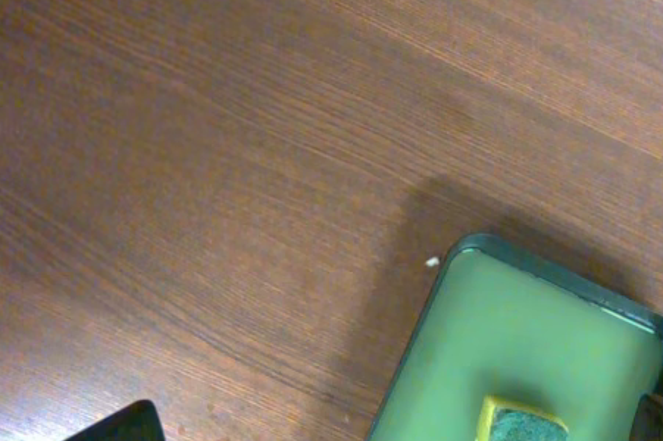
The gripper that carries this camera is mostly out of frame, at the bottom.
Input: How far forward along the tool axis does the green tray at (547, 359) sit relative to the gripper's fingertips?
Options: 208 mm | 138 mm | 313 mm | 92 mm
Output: 208 mm
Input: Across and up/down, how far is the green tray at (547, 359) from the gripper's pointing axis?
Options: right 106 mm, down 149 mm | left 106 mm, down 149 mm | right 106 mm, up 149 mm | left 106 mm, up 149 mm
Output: right 106 mm, down 149 mm
